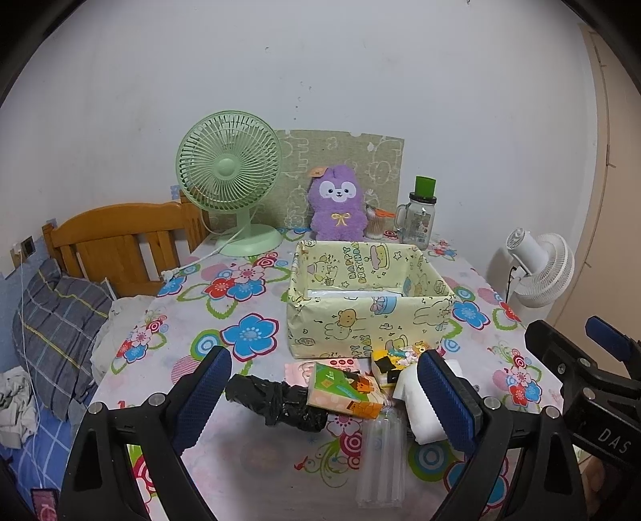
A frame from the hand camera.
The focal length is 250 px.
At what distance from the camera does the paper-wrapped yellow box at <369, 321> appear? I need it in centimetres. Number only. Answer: 26.5
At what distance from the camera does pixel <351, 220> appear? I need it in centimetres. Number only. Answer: 57.4
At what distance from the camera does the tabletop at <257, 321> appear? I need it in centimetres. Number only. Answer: 36.4
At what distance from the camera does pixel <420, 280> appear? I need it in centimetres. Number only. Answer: 34.6
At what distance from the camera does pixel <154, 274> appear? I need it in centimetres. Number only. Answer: 74.2
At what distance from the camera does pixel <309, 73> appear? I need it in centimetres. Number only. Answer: 47.7
